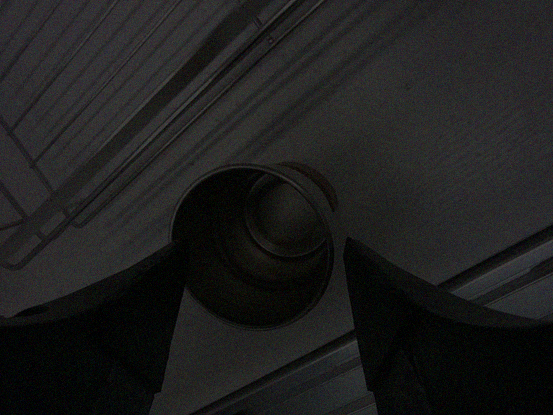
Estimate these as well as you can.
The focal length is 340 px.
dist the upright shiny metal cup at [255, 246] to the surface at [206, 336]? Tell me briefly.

About 96 millimeters apart.

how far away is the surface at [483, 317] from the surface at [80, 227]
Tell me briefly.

I'd say 298 millimeters.

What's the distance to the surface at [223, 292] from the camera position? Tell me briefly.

Maybe 176 millimeters.

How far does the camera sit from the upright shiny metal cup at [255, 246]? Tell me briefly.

It's roughly 230 millimeters from the lens.

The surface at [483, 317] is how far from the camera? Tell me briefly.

Roughly 69 millimeters.

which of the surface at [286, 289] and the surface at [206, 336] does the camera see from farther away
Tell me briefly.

Farther: the surface at [206, 336]

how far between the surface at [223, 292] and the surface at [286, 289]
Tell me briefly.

About 36 millimeters, straight-line.

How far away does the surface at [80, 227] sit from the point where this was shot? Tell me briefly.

I'd say 280 millimeters.

